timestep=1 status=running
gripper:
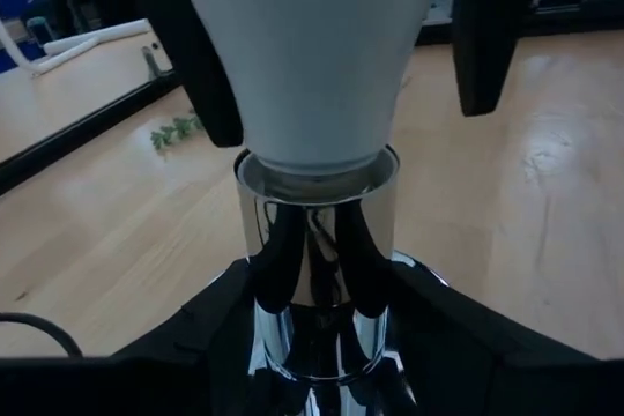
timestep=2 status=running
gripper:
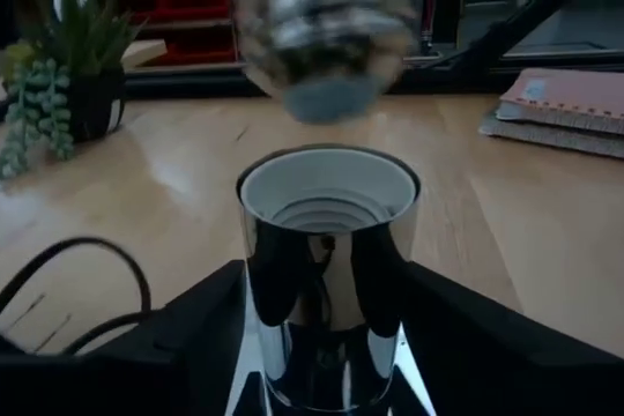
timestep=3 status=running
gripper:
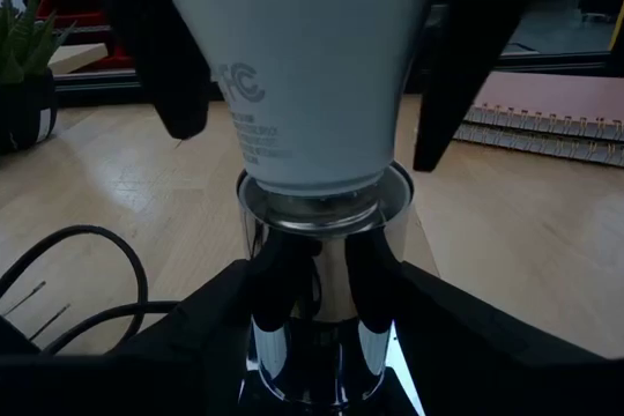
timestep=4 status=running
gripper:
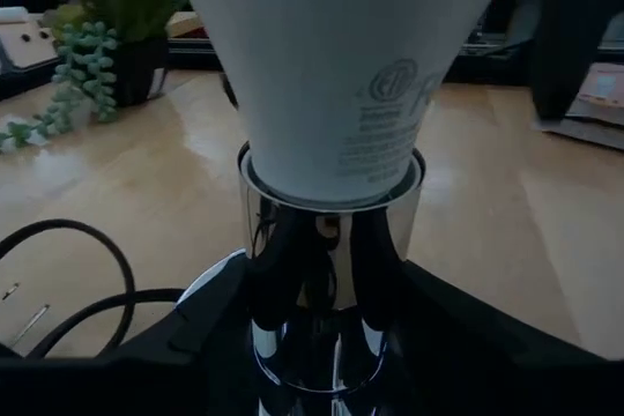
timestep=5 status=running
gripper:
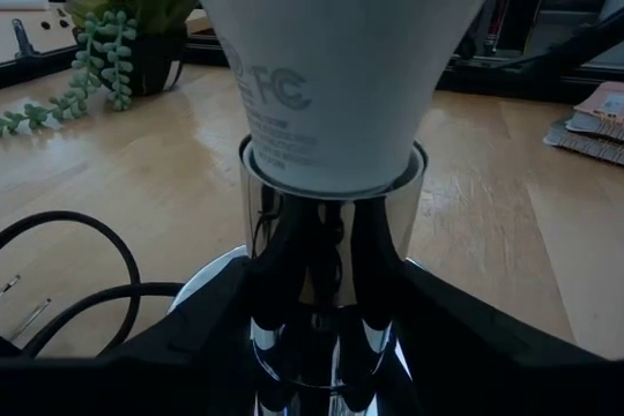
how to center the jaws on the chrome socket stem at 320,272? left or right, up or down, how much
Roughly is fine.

Left: 2 millimeters, up: 14 millimeters

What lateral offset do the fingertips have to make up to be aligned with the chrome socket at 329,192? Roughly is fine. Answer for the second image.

Right: 1 millimeter

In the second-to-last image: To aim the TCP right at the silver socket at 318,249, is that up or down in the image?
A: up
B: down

A

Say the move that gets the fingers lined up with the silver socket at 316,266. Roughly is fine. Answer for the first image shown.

Left: 4 millimeters, up: 17 millimeters

